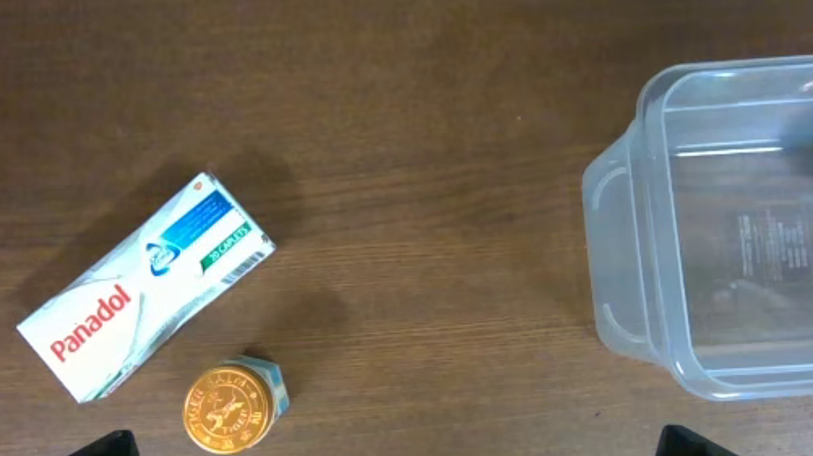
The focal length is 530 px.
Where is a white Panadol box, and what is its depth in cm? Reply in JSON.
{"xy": [103, 325], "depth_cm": 25.4}
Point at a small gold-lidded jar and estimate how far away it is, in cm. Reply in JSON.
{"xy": [236, 401], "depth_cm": 23.4}
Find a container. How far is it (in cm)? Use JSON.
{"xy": [755, 258], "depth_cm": 30.4}
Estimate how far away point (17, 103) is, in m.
0.296
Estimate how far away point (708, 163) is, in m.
0.308
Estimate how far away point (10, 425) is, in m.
0.279
